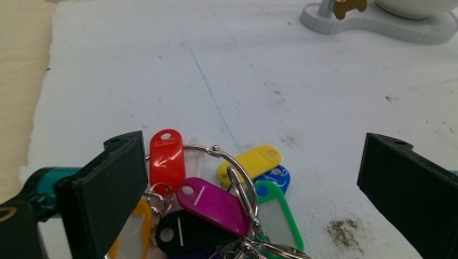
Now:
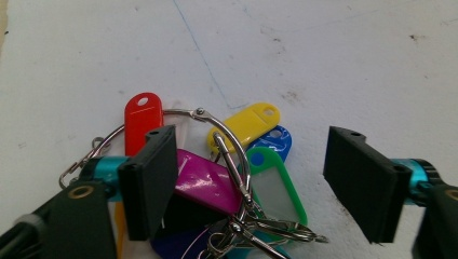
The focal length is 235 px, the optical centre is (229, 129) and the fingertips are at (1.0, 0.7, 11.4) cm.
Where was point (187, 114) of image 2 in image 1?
[203, 150]
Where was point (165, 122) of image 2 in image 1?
[184, 155]
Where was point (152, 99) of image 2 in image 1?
[174, 135]
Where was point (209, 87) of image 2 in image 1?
[220, 128]
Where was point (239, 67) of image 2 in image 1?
[246, 113]
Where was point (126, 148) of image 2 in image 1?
[151, 176]
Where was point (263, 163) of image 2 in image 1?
[267, 195]
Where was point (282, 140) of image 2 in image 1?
[282, 177]
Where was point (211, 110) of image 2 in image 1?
[223, 148]
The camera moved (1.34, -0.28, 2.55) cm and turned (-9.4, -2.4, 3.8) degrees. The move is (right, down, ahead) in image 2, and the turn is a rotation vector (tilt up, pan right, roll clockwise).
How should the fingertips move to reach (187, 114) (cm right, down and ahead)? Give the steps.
In image 1: (203, 150)
Lens distortion: small
Without the rotation = (203, 150) rotated by (9.4, 2.4, -3.8) degrees = (213, 113)
Shift in x = 213 - 187 = 26 px
Pixels from centre = 213 - 229 = -16 px
Depth = (focal length * move right - pixels from centre * move ahead) / shift = (235 * 1.34 - (-16) * 2.55) / 26 = (314.9 - (-40.8)) / 26 = 355.7 / 26 = 13.7 cm
Right of the camera = (x - centre x) * depth / focal length = (187 - 229) * 13.7 / 235 = -2.4 cm
Down from the camera = (y - centre y) * depth / focal length = (114 - 129) * 13.7 / 235 = -0.9 cm
From the fingertips = (right, down, depth) - fingertips = (-2.4, -0.9, 13.7) - (1.0, 0.7, 11.4) = (-3.4, -1.6, 2.3) cm
Between the fingers? no
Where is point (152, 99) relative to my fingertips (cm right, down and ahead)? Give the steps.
In image 1: (174, 135)
Lens distortion: small
Without the rotation = (174, 135) rotated by (9.4, 2.4, -3.8) degrees = (183, 100)
Shift in x = 183 - 152 = 31 px
Pixels from centre = 183 - 229 = -46 px
Depth = (focal length * move right - pixels from centre * move ahead) / shift = (235 * 1.34 - (-46) * 2.55) / 31 = (314.9 - (-117.3)) / 31 = 432.2 / 31 = 13.9 cm
Right of the camera = (x - centre x) * depth / focal length = (152 - 229) * 13.9 / 235 = -4.6 cm
Down from the camera = (y - centre y) * depth / focal length = (99 - 129) * 13.9 / 235 = -1.8 cm
From the fingertips = (right, down, depth) - fingertips = (-4.6, -1.8, 13.9) - (1.0, 0.7, 11.4) = (-5.6, -2.5, 2.5) cm
Between the fingers? no
